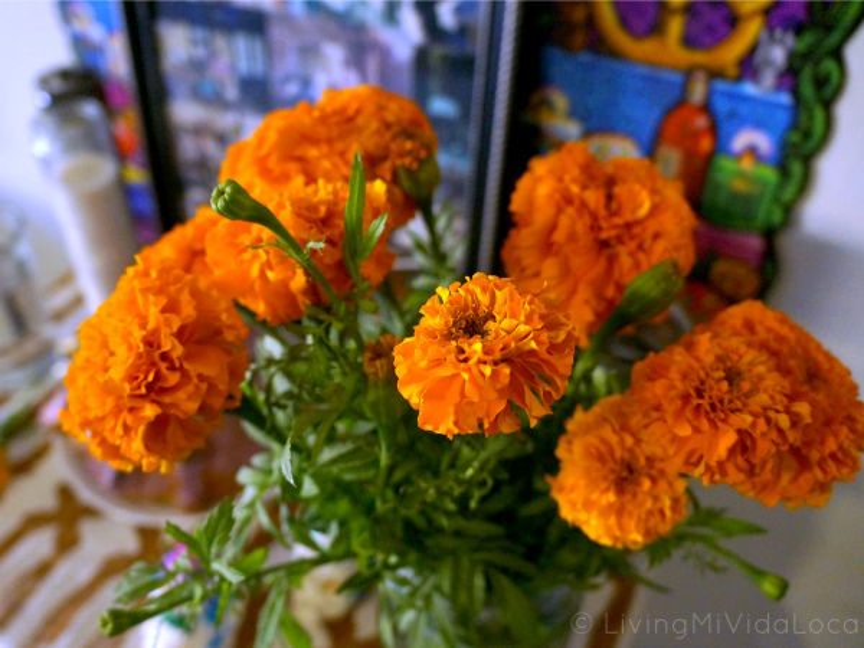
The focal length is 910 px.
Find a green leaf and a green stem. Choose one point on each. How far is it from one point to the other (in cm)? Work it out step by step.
Green leaf: pixel (354, 218), depth ~ 29.6 cm
Green stem: pixel (264, 216), depth ~ 28.7 cm
Gap across the image ~ 2.8 cm
Depth gap = 29.6 - 28.7 = 0.9 cm
Total distance = sqrt(gap across the image**2 + depth gap**2) = sqrt(2.8**2 + 0.9**2) = 2.9 cm
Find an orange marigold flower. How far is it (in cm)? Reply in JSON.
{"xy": [334, 144], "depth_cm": 33.3}
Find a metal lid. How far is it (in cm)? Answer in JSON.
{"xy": [66, 85], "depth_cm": 67.6}
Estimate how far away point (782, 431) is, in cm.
28.5
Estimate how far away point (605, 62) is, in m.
0.52
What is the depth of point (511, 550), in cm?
37.7
